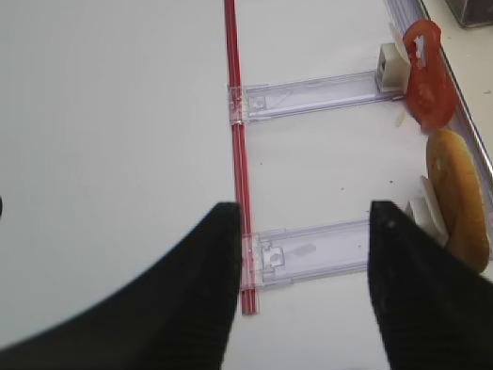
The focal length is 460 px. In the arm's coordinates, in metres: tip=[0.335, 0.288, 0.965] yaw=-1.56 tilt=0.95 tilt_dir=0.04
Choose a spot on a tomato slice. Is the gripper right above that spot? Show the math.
Tomato slice: pixel (425, 74)
Going straight down, the gripper lands at: (315, 351)
Offset right in the picture ≈ 0.096 m
Offset up in the picture ≈ 0.200 m
Picture right, in the arm's axes = (cos(yaw), sin(yaw)) = (cos(-1.56), sin(-1.56)) = (0.011, -1.000)
Picture up, in the arm's axes = (-sin(yaw), cos(yaw)) = (1.000, 0.011)
Move = offset right * picture right + offset up * picture up = 0.096 * (0.011, -1.000) + 0.200 * (1.000, 0.011) = (0.201, -0.094) m
Goal = tip + move = (0.335, 0.288) + (0.201, -0.094) = (0.536, 0.194) m
Length of the move = sqrt(0.201^2 + (-0.094)^2) = 0.222 m
Lined up (within 0.02 m)? 0.222 >= 0.02, so no
